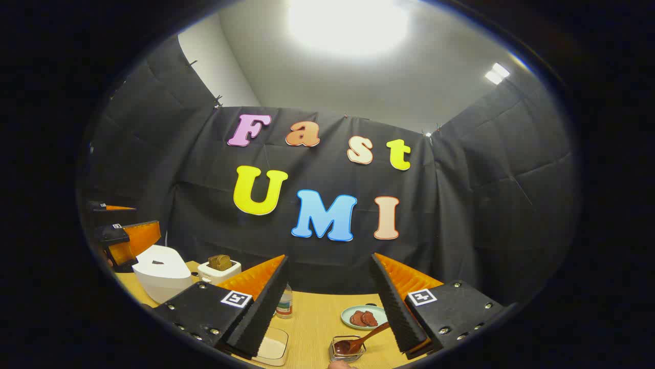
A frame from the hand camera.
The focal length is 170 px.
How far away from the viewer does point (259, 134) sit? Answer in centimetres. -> 101.3
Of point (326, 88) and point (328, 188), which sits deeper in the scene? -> point (326, 88)
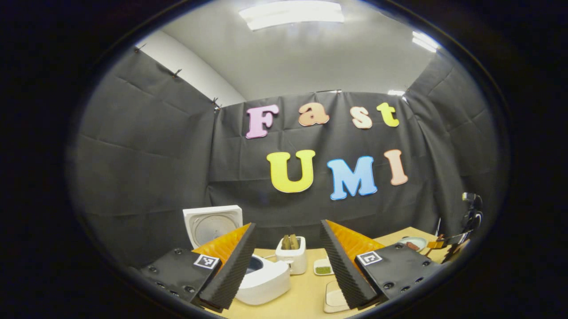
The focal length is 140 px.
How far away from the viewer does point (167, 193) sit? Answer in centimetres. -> 66.2
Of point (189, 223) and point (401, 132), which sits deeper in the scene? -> point (401, 132)
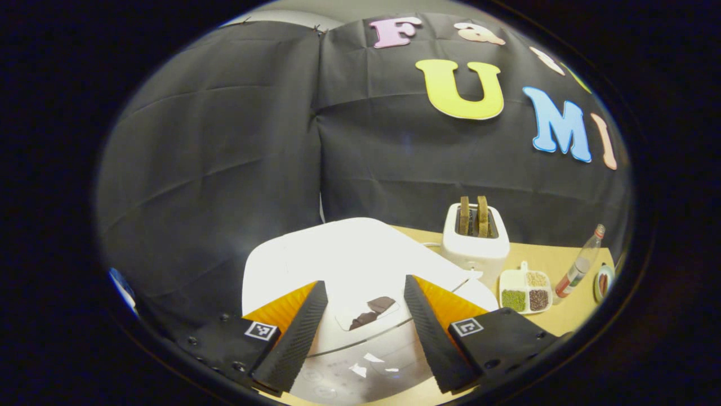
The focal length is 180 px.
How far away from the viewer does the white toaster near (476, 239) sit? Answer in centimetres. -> 28.2
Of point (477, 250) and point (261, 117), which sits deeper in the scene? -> point (261, 117)
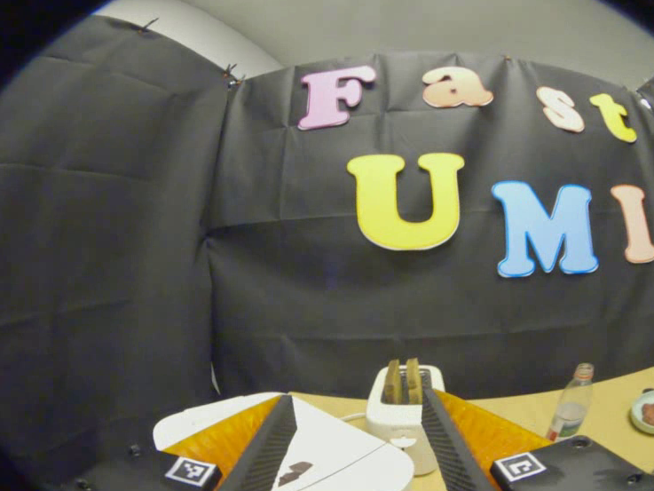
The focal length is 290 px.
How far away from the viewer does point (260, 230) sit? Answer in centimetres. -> 92.3
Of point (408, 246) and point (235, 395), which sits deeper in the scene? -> point (235, 395)
